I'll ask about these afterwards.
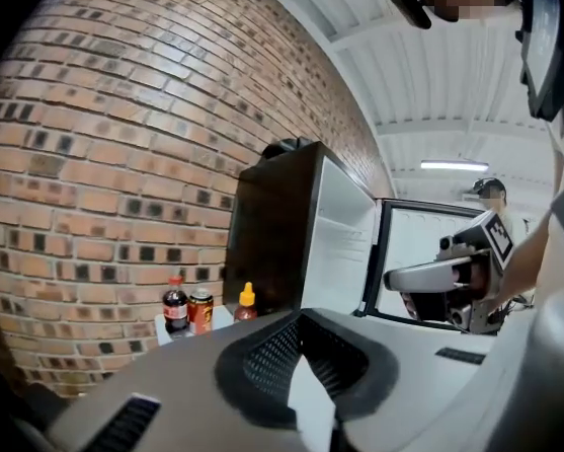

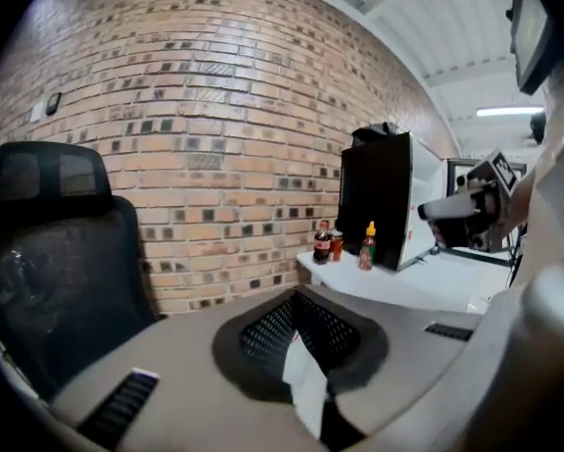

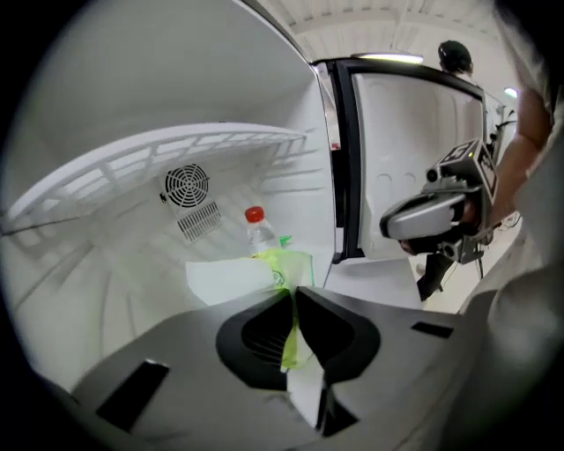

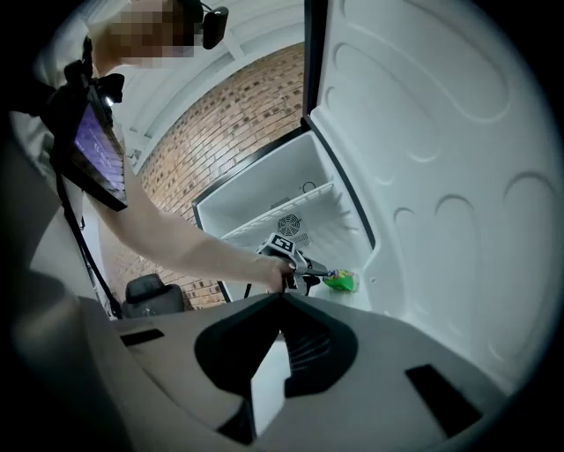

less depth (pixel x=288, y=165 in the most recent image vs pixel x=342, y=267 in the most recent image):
Pixel x=288, y=165 in the most recent image
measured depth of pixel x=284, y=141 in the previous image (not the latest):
0.262 m
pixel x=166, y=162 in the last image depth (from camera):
0.915 m
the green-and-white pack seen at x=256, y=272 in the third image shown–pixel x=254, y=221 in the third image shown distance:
0.131 m
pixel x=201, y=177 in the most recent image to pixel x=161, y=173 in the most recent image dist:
0.600 m
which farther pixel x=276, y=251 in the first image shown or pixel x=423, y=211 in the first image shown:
Pixel x=423, y=211 in the first image shown
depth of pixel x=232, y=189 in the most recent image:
0.357 m
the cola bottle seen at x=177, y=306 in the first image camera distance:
0.285 m
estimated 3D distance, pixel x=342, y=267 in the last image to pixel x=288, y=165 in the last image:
0.370 m
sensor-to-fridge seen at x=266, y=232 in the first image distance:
0.355 m
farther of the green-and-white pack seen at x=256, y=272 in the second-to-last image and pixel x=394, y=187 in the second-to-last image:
Pixel x=394, y=187 in the second-to-last image
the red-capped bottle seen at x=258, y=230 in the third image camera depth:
0.228 m
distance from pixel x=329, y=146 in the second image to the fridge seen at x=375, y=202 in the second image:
0.328 m
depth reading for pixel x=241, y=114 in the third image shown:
0.250 m
